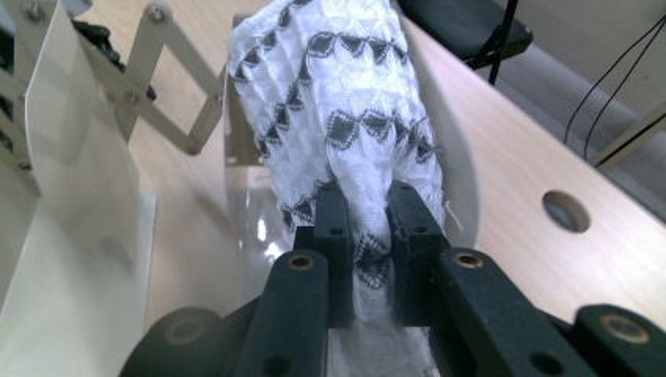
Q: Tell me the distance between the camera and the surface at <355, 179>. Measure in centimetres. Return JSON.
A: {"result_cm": 9.2}
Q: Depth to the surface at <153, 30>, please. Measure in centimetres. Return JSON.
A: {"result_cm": 18.2}
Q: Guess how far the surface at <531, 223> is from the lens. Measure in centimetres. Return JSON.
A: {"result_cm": 32.5}
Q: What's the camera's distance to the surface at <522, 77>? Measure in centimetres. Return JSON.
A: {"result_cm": 147.8}
